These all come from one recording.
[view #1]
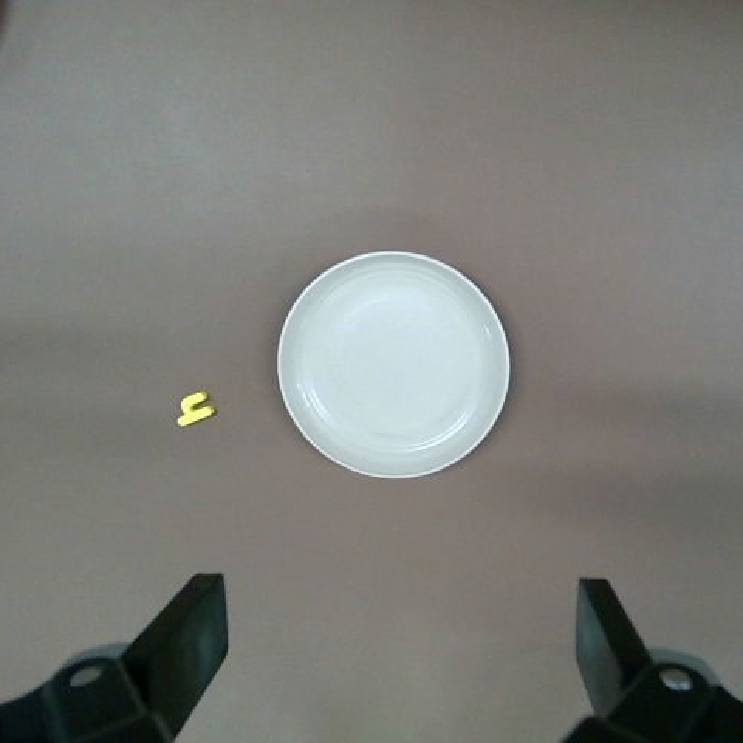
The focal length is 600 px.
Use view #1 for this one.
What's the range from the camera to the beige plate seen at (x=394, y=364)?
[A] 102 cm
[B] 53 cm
B
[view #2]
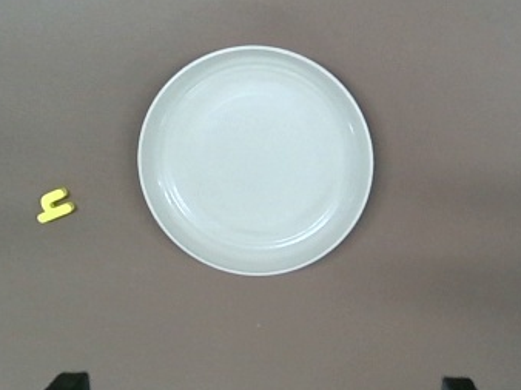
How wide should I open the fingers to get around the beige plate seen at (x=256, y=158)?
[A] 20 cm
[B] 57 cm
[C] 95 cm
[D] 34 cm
A
